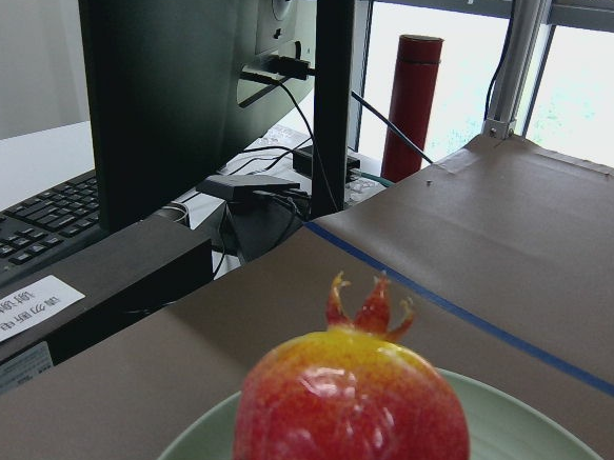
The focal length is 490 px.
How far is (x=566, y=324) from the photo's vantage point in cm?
35.1

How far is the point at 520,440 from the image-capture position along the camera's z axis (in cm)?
24.1

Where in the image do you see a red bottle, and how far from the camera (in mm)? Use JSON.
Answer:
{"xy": [412, 106], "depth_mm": 681}

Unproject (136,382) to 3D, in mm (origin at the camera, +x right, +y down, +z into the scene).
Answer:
(-100, 89, 287)

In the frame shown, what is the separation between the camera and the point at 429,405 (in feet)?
0.464

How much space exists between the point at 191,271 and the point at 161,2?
243 mm

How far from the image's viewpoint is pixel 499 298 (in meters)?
0.374

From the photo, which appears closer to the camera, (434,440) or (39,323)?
(434,440)

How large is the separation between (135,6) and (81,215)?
1.181 feet

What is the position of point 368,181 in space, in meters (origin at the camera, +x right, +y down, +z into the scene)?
(0.090, -0.072, 0.715)

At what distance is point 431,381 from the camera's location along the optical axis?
0.149m

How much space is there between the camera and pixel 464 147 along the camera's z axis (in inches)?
25.36

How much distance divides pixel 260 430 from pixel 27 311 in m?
0.318

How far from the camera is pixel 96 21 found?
288 millimetres

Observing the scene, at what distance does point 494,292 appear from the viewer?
380mm

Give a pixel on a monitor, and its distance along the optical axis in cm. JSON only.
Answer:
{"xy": [185, 75], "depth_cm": 38.4}

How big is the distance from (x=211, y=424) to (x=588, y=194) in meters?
0.495

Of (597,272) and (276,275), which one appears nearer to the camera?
(276,275)

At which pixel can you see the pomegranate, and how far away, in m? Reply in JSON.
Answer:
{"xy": [352, 401], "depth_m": 0.135}
